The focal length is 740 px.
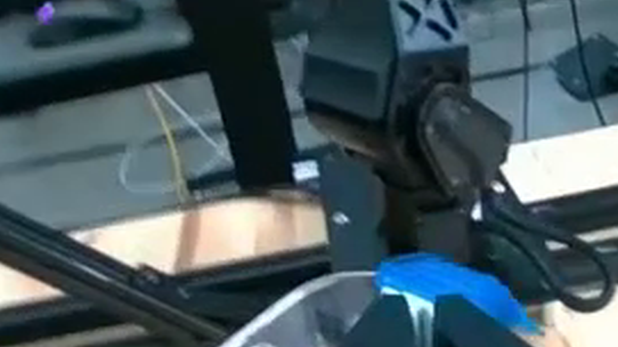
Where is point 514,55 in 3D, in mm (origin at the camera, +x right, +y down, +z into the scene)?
(821, -467, 2911)

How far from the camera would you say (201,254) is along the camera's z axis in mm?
528

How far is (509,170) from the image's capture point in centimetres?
54.7

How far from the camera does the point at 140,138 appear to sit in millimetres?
2989

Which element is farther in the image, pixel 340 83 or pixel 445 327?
pixel 340 83

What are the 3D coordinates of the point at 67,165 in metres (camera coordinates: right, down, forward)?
(-0.914, -0.028, 2.880)

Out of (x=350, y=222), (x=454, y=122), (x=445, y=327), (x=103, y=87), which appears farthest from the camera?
(x=103, y=87)

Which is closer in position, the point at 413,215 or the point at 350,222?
the point at 413,215

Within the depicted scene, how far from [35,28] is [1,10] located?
127 millimetres

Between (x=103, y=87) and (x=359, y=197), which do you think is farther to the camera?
(x=103, y=87)

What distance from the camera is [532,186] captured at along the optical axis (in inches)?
20.51

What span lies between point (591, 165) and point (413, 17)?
24.9 cm

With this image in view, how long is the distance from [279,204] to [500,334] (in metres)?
0.48

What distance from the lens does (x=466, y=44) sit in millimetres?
362

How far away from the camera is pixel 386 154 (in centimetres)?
35.3

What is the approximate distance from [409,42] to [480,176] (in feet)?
0.26

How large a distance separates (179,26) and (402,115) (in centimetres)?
53.8

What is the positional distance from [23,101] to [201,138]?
6.510 ft

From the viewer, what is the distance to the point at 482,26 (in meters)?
3.27

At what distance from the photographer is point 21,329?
466mm

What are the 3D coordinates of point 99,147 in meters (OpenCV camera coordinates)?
(-0.821, -0.101, 2.980)

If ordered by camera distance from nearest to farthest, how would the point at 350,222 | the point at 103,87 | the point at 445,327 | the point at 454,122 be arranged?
the point at 445,327
the point at 454,122
the point at 350,222
the point at 103,87

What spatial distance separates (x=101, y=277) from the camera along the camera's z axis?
0.40m
